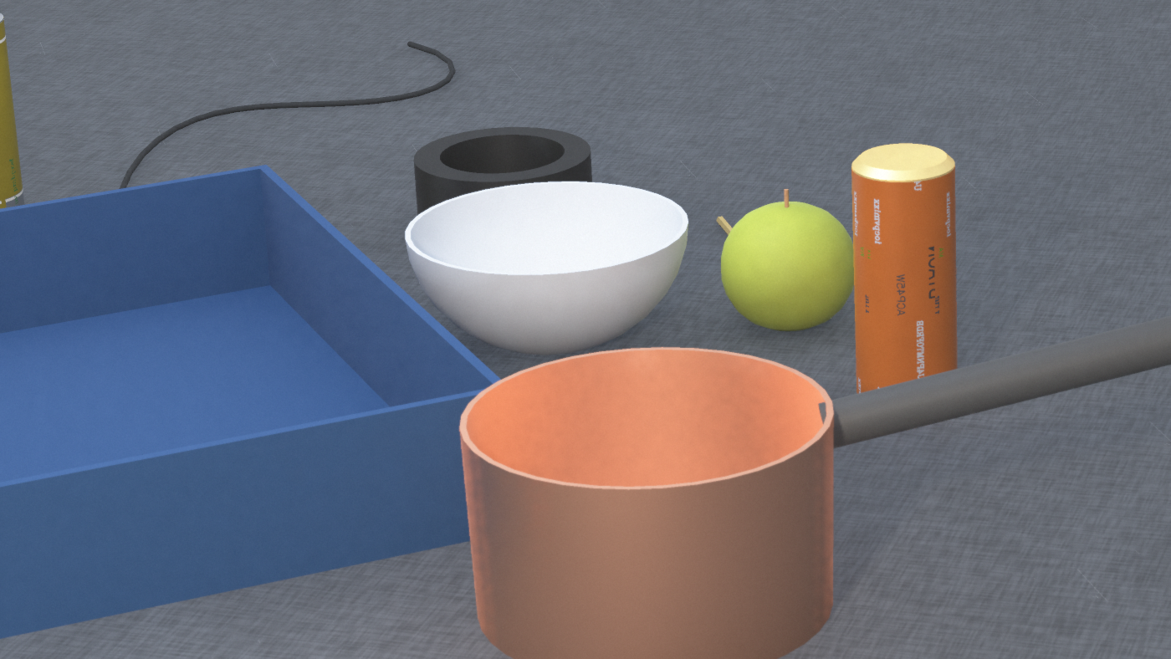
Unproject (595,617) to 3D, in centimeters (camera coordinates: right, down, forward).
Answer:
(0.4, 12.7, 152.7)

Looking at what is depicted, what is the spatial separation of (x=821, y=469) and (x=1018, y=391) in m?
0.100

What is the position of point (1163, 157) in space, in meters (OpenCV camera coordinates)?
(0.364, -0.108, 2.190)

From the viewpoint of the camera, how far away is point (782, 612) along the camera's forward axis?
154.6 centimetres

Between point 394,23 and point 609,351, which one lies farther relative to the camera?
point 394,23

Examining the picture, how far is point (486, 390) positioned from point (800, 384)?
0.146 meters

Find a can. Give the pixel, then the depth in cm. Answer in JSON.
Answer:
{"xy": [903, 264], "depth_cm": 177.9}

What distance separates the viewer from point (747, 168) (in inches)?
87.04

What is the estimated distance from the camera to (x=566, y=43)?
2500 millimetres

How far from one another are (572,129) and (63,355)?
48.2cm

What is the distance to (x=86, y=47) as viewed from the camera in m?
2.554

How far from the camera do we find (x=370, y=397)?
6.118ft

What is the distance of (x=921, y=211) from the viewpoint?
1.770 meters

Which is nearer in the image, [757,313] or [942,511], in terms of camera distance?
[942,511]

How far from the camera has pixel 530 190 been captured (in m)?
2.001

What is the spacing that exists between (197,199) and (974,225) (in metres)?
0.464

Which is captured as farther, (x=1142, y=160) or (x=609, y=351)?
(x=1142, y=160)

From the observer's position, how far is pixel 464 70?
8.034ft

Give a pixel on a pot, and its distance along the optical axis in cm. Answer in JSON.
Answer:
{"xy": [709, 535], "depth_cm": 151.2}
